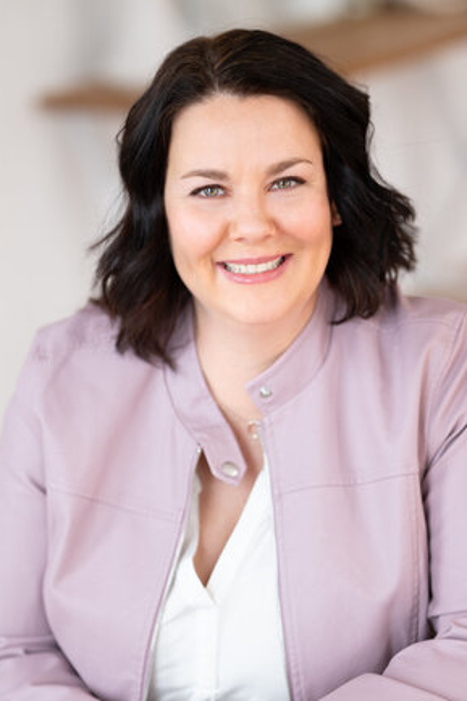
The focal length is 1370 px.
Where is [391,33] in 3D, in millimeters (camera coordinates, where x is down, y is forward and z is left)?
(-920, 3976, -459)

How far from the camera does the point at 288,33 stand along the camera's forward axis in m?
4.11

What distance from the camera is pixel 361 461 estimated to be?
5.22 ft

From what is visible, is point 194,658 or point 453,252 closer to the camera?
point 194,658

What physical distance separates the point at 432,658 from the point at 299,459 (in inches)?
10.7

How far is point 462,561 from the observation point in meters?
1.53

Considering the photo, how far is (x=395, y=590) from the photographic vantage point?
60.8 inches

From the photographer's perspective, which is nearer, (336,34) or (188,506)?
(188,506)

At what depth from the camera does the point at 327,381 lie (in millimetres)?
1629

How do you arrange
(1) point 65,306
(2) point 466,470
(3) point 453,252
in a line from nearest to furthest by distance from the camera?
(2) point 466,470 < (1) point 65,306 < (3) point 453,252

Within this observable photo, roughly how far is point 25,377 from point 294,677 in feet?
1.62

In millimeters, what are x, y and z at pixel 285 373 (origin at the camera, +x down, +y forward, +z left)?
(28, 1616, -61)

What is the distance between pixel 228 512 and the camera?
1.65m

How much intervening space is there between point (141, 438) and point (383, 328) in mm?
324

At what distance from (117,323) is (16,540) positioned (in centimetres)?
30

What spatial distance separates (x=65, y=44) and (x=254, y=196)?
2.33 m

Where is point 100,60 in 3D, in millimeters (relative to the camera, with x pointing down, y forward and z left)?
(-800, 3787, 366)

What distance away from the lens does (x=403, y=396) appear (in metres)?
1.59

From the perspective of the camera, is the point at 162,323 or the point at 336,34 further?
the point at 336,34

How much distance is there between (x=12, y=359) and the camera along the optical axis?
3756mm

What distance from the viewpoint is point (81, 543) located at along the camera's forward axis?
1.62 metres

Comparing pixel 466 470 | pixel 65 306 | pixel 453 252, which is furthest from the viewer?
pixel 453 252

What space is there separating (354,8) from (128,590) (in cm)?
313
